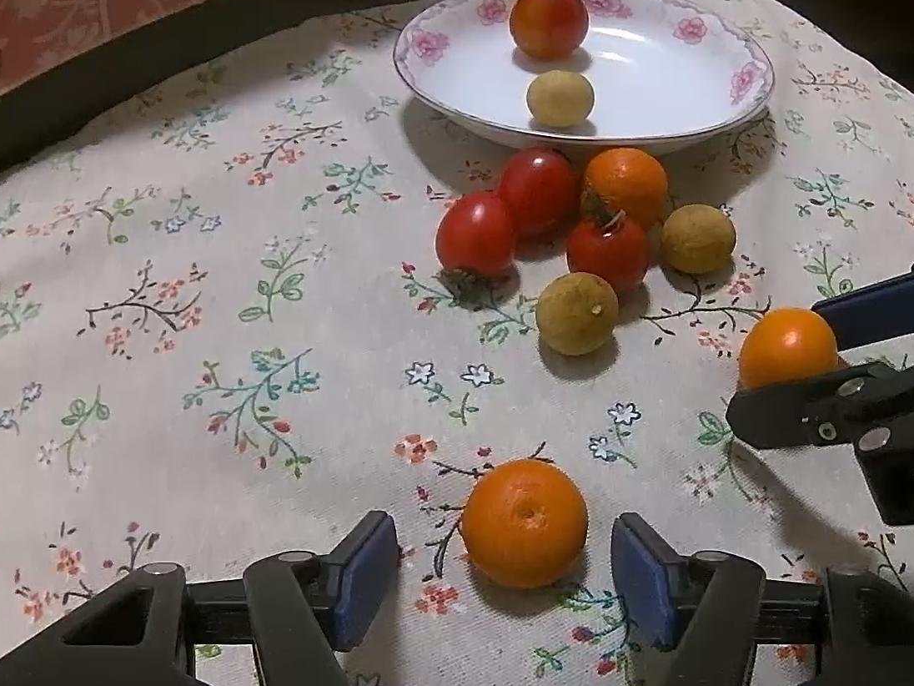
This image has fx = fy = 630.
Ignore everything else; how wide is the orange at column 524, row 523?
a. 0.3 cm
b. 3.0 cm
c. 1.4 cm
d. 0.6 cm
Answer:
b
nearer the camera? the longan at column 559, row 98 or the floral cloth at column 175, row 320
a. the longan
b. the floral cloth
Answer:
b
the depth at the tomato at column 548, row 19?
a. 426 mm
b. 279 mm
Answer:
b
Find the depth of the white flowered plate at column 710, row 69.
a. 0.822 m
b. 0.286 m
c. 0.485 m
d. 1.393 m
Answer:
b
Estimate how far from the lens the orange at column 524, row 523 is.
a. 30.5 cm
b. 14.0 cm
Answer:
b
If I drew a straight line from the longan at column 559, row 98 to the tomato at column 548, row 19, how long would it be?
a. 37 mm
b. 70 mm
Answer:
b
